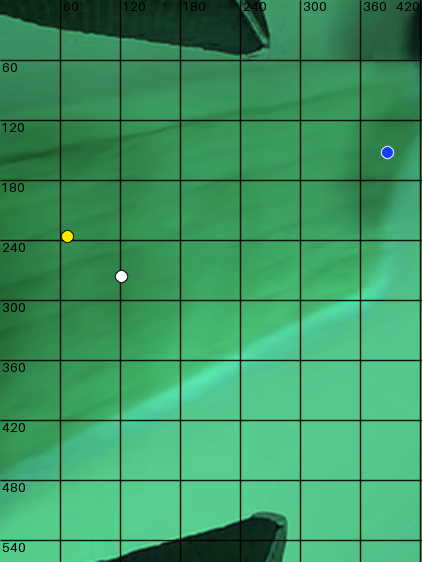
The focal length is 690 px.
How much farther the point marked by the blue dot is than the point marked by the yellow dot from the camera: seven centimetres.
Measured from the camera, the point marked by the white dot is twenty centimetres away.
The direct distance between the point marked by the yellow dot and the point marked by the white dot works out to two centimetres.
